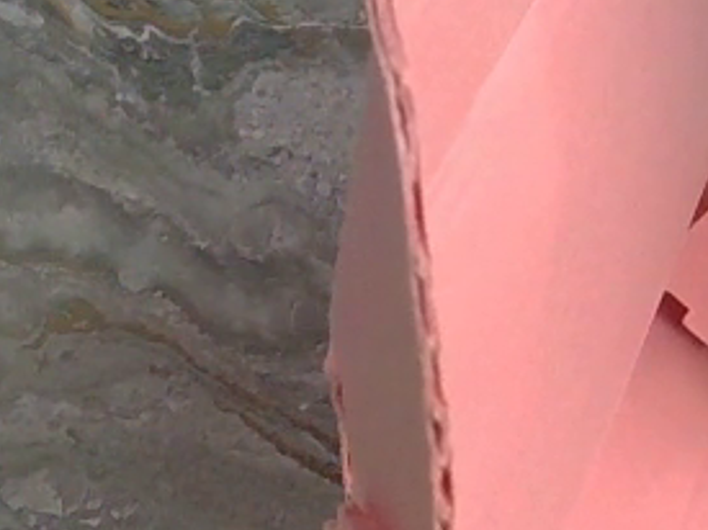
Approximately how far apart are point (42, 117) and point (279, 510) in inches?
3.62

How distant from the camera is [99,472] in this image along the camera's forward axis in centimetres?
18.4

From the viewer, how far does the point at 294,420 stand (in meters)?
0.206

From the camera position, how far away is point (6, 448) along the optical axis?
0.178 meters

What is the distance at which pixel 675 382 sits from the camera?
23.5 cm

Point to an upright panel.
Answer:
(549, 160)

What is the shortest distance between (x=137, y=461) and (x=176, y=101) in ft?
0.259

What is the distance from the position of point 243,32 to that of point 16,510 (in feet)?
0.391

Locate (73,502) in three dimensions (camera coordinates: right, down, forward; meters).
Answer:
(-0.050, 0.042, 0.180)

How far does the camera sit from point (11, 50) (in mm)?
206

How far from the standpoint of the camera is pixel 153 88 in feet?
0.718

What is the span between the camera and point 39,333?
0.188 metres

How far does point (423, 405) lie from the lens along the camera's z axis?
6.5cm

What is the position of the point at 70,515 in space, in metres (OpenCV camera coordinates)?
(-0.050, 0.044, 0.179)

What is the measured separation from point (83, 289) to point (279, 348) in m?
0.042
